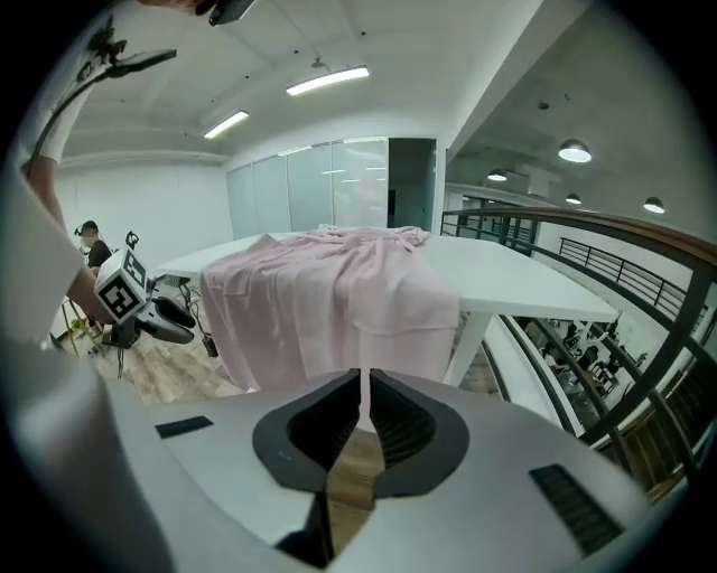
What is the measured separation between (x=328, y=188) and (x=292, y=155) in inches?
45.41

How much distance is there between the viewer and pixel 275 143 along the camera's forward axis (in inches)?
109.69

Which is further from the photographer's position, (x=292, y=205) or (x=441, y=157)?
(x=292, y=205)

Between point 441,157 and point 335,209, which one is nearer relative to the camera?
point 441,157

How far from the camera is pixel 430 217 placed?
2940mm

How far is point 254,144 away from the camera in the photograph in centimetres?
281.7

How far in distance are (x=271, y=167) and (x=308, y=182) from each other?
107.9 centimetres

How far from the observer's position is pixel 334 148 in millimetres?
2730

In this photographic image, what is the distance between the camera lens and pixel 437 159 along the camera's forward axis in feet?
7.39

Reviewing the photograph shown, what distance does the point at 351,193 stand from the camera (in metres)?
3.05

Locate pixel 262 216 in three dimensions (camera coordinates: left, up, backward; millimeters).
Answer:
(2515, 1741, -3606)

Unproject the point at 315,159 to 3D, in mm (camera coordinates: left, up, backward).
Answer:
(994, 2576, -2846)

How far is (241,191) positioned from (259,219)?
2.910 ft

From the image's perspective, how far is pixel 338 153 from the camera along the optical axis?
276.3 centimetres

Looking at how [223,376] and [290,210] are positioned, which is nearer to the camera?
[223,376]

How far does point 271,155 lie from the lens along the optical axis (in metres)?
2.88

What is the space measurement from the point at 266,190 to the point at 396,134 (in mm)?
3049
